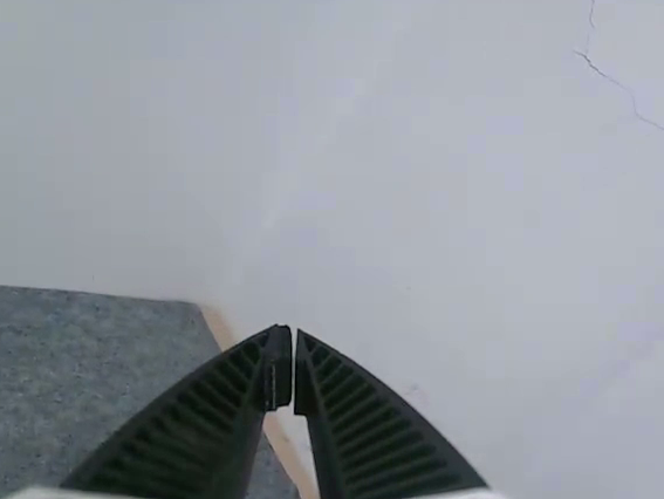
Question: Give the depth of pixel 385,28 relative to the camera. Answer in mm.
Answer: I'd estimate 525 mm.

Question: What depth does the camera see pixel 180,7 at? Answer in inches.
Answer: I'd estimate 18.3 in.

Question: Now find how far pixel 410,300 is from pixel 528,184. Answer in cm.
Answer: roughly 16.3 cm

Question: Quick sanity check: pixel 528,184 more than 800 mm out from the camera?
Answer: No.

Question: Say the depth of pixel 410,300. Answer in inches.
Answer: Approximately 21.5 in.

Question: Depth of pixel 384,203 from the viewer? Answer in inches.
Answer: Depth: 21.9 in.

